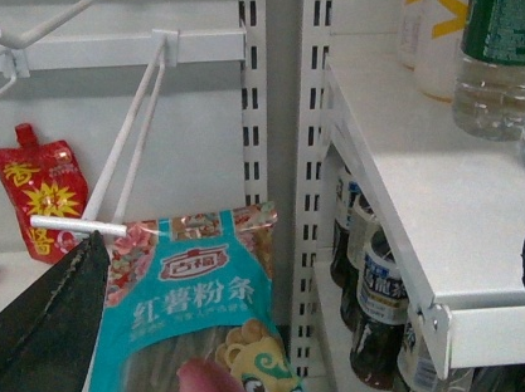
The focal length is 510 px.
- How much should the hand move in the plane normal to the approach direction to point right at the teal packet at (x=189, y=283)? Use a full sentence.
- Move the gripper 91 millimetres to the left and 318 millimetres down.
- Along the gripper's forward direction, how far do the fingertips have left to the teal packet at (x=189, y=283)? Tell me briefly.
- It's 302 millimetres.
